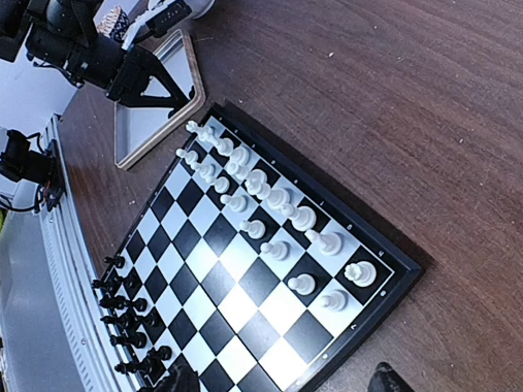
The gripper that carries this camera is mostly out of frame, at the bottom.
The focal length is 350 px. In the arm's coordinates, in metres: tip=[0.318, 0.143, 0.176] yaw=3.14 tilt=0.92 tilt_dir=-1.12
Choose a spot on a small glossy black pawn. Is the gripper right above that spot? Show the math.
Small glossy black pawn: at (137, 340)
Spot straight below the gripper: (399, 343)
Error right in the picture ≈ -0.261 m
Error up in the picture ≈ -0.002 m
Picture right, in the arm's axes = (cos(yaw), sin(yaw)) = (cos(3.14), sin(3.14)) = (-1.000, 0.002)
Picture up, in the arm's axes = (-sin(yaw), cos(yaw)) = (-0.002, -1.000)
Move = error right × picture right + error up × picture up = -0.261 × (-1.000, 0.002) + (-0.002) × (-0.002, -1.000) = (0.261, 0.001) m
Target = tip + move = (0.318, 0.143) + (0.261, 0.001) = (0.579, 0.144) m
Distance to move = √(0.261² + 0.001²) = 0.261 m
Lined up (within 0.02 m)? 0.261 ≥ 0.02, so no
